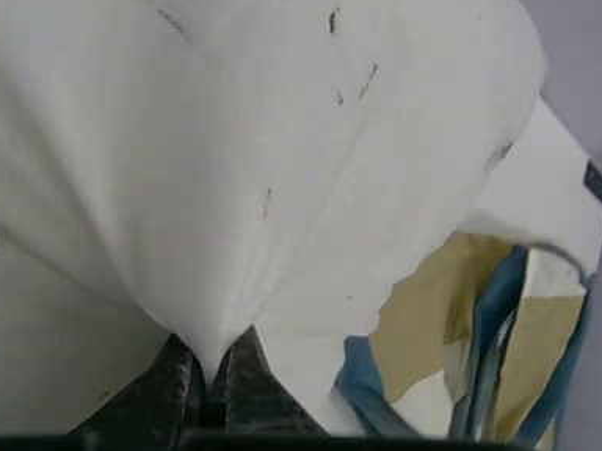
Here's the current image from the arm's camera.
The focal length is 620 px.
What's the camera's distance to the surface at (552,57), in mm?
Around 648 mm

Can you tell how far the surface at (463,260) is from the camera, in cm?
Around 59.3 cm

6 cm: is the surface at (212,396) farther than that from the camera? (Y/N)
Y

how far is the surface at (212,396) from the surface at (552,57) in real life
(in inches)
Around 25.3 in

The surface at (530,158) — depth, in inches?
Around 28.4 in

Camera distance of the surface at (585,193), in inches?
Around 33.5 in

